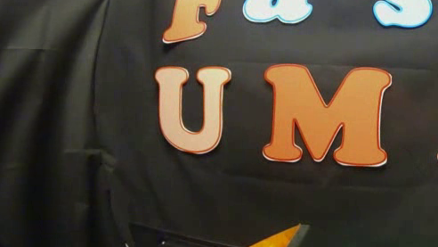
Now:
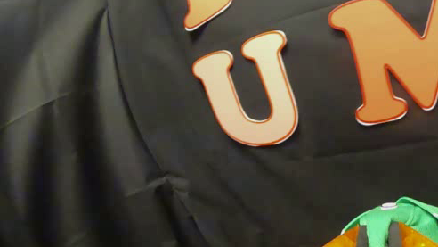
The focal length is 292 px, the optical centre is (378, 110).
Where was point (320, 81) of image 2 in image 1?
[243, 116]
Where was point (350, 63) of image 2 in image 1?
[269, 110]
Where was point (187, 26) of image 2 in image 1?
[164, 38]
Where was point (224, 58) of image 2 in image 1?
[182, 74]
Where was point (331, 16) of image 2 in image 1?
[267, 71]
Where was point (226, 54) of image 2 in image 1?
[184, 72]
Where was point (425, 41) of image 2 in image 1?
[328, 109]
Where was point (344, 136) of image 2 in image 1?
[250, 163]
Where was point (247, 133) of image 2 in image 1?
[178, 138]
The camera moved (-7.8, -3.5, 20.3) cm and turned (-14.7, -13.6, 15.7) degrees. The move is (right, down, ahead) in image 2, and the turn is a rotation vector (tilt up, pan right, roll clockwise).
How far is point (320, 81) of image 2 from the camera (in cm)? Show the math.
Match in image 1: (243, 116)
Lens distortion: too large to triangulate
Estimated depth: about 69.1 cm
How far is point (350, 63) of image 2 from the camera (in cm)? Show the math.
Match in image 1: (269, 110)
Lens distortion: too large to triangulate
Estimated depth: about 67.0 cm
